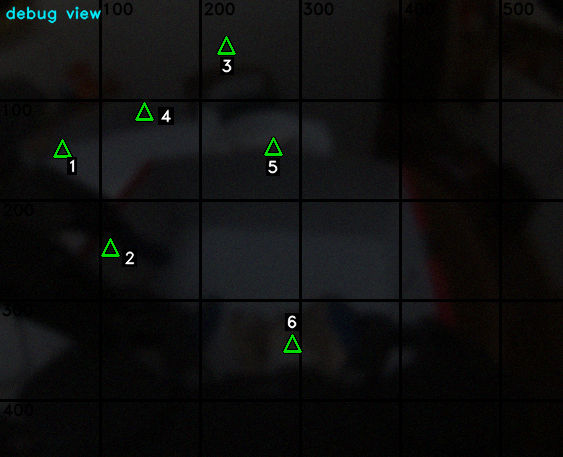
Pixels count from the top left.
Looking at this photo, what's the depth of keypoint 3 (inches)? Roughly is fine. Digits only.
37
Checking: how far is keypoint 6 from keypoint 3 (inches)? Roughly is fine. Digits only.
49
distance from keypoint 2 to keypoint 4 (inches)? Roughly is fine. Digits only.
53
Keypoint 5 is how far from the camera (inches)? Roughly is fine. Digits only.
12
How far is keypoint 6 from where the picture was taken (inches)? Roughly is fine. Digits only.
7
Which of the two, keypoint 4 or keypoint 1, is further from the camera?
keypoint 4
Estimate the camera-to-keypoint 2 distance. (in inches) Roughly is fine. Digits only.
8
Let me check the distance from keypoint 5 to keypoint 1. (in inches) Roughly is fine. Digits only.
35
